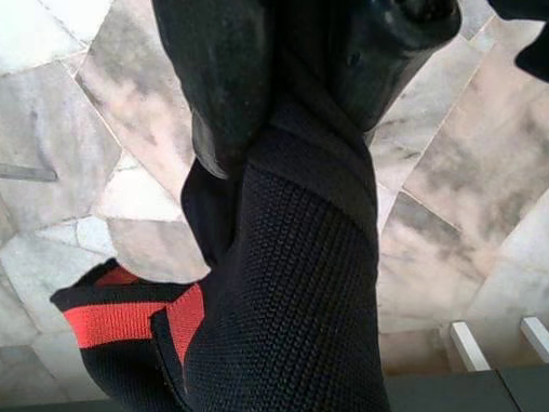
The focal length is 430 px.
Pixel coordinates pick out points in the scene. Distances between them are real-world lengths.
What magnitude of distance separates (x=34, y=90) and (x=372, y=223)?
88.6 cm

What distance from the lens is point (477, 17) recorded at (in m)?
0.745

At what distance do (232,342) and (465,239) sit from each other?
1.043 metres

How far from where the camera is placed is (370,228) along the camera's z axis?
0.065 m

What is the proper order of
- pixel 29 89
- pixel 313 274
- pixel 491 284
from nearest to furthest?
pixel 313 274, pixel 29 89, pixel 491 284

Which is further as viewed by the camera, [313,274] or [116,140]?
[116,140]

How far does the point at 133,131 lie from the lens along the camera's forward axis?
83.2 cm

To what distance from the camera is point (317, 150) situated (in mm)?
61

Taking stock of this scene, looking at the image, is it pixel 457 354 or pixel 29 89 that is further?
pixel 457 354

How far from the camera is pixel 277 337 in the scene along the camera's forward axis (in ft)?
0.192

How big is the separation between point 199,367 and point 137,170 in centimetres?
85.6

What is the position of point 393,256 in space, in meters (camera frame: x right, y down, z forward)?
(0.284, 0.120, 1.024)

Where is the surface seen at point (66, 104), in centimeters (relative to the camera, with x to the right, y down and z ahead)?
(-39.1, -19.1, 80.3)

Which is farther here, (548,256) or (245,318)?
(548,256)

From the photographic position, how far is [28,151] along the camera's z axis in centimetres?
85.4

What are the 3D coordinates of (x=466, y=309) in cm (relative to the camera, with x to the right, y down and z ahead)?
(49.9, 27.0, 111.7)

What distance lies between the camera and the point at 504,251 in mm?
1026

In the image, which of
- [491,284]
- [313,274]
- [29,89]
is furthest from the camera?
[491,284]

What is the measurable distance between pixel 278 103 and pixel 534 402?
101.0 cm

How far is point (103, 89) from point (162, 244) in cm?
36.1

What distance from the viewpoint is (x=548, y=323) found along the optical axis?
1164 mm

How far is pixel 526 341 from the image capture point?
3.736 ft

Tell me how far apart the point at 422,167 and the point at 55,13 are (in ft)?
2.450
